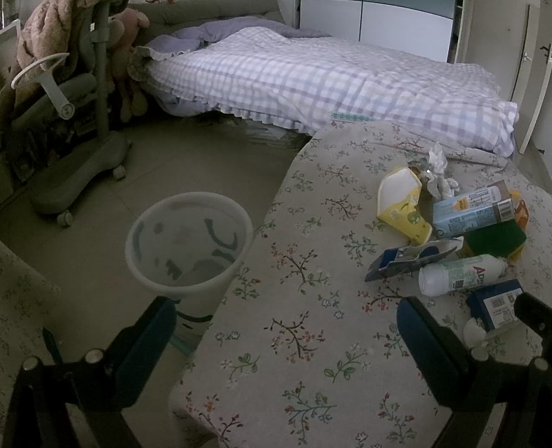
How far does the camera sit from the grey chair at (x=81, y=172), in centimeters? Roughly is fine.
Answer: 85 centimeters
Now find how far the white bin at (x=187, y=252) is from the bed at (x=318, y=81). I need it in centimeters. Roughly is fine.
Answer: 54 centimeters
What is the depth value of the bed at (x=318, y=81), in centimeters? Roughly is fine.
Answer: 62 centimeters
